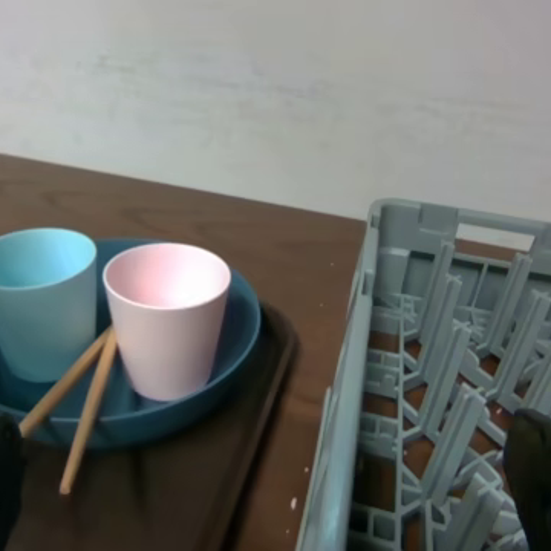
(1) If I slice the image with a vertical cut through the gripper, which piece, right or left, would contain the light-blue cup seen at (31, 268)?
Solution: Left
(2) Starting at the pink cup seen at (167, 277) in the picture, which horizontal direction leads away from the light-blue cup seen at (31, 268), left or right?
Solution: Right
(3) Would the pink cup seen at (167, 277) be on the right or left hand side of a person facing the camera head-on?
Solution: Right
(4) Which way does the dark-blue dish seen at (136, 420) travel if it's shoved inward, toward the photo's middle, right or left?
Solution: Right
